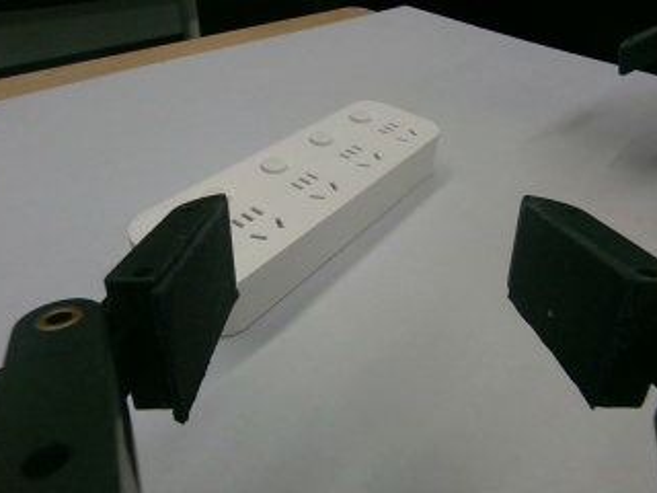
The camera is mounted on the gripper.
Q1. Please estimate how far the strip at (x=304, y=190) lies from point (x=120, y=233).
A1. 10 cm

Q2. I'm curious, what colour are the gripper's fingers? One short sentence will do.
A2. The gripper's fingers are black.

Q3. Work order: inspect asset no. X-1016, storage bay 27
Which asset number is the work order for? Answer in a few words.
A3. X-1016

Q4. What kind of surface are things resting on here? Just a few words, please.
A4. A smooth, white tabletop

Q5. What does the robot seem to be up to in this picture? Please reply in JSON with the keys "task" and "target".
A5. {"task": "reaching toward an object, perhaps to grasp it", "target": "power strip"}

